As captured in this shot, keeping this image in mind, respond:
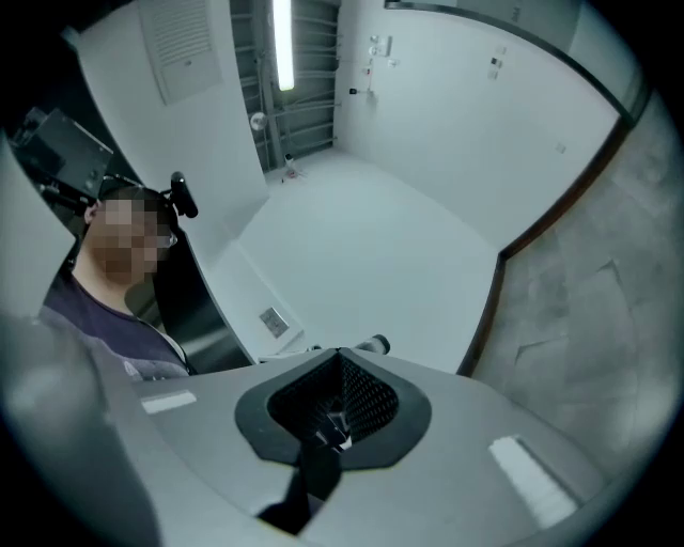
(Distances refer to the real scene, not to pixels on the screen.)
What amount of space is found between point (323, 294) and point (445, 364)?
1185 millimetres

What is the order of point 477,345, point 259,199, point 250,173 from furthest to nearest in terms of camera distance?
point 259,199 → point 250,173 → point 477,345

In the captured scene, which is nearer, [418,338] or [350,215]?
[418,338]

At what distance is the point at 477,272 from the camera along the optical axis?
150.4cm

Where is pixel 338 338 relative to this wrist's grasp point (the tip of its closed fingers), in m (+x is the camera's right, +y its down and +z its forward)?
(-0.009, 0.449, 1.035)

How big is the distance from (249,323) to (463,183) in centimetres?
265.1

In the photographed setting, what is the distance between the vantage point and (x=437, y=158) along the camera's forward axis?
1.554 meters

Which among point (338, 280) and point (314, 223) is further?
point (314, 223)

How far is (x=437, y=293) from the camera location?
4.479 feet

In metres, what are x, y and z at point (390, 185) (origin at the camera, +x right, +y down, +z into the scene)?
(0.705, -1.198, 2.052)

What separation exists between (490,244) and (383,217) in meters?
1.535

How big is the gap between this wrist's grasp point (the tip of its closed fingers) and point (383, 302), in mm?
1260

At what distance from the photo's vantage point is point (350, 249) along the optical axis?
1.502 meters

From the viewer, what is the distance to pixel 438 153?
150.1cm

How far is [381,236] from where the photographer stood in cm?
160.3

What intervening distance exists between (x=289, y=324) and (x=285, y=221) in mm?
1048

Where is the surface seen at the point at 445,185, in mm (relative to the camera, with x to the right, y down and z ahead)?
(1341, -1093, 1708)

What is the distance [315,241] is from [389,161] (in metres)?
1.723

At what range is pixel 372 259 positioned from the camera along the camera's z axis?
1475 mm

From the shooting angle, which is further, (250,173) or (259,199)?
(259,199)

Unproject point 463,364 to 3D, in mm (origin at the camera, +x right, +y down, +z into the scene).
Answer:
(1075, 826, 1086)

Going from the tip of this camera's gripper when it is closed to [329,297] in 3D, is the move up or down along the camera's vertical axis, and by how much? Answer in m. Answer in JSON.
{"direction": "down", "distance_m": 0.164}

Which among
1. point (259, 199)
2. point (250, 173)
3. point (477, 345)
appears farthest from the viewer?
point (259, 199)

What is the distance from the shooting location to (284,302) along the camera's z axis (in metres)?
1.222

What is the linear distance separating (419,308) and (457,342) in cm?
48.7

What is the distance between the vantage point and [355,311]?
1.247m

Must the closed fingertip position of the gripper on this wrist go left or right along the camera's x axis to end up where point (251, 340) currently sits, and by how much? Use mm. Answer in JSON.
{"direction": "left", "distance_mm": 649}
